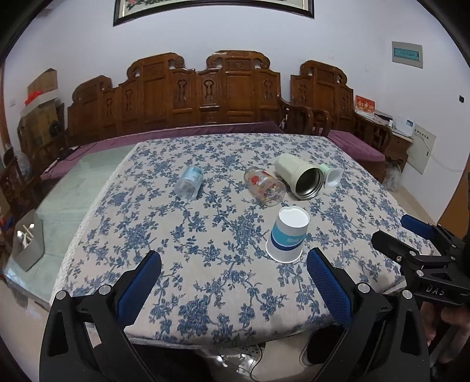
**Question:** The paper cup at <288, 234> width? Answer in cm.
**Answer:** 5.6

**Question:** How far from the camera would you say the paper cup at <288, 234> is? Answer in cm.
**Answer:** 26.6

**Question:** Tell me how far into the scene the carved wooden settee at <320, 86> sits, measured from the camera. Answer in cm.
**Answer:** 128.0

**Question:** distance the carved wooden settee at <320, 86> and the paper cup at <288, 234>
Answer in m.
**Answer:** 1.645

